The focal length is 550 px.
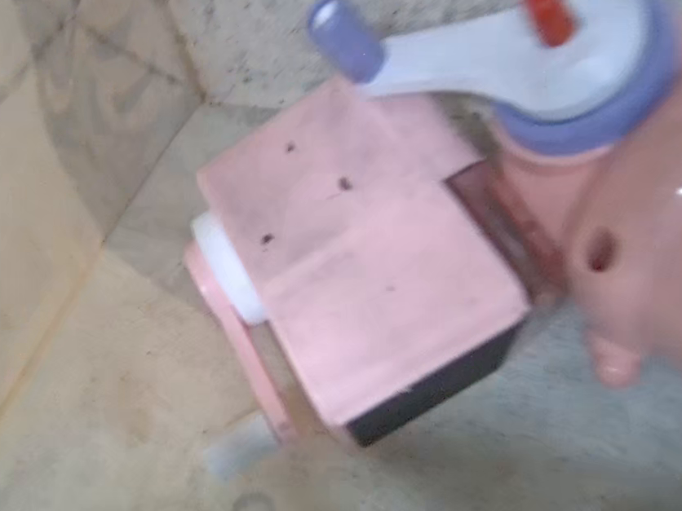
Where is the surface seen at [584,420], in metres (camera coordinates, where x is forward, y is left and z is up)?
(0.155, -0.062, -0.041)

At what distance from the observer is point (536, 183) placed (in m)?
0.13

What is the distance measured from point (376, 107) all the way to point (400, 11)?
0.228 feet

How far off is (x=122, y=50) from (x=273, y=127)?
0.08m

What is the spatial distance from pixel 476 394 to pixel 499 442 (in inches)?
0.52

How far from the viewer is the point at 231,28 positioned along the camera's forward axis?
21.3 cm

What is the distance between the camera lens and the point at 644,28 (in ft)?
0.39

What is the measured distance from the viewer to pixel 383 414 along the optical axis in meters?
0.12

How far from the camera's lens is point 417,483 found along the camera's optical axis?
0.500 feet

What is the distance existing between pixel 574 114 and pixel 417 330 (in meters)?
0.05

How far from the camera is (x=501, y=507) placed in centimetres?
14.8

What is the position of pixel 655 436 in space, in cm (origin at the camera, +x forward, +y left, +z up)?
(15.0, -7.7, -4.3)

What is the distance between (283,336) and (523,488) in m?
0.08

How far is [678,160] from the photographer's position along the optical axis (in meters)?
0.12

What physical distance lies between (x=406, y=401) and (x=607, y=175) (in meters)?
0.06

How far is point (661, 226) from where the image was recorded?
11.3 centimetres

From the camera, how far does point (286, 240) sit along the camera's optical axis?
0.431ft

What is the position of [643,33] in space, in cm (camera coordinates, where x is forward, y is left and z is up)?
(11.8, -5.6, 3.9)
